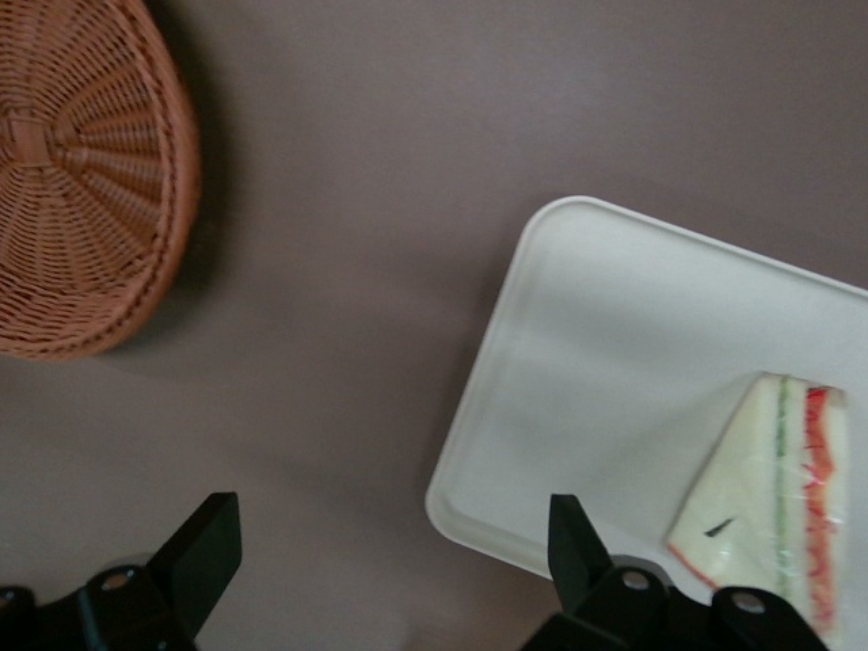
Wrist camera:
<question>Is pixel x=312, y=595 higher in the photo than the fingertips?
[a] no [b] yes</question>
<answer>[a] no</answer>
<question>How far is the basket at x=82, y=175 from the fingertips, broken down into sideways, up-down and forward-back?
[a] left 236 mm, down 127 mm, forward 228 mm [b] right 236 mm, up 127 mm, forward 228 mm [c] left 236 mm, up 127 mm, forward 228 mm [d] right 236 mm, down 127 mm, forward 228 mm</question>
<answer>[c] left 236 mm, up 127 mm, forward 228 mm</answer>
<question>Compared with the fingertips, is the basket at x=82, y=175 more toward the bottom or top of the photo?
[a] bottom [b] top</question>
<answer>[b] top</answer>
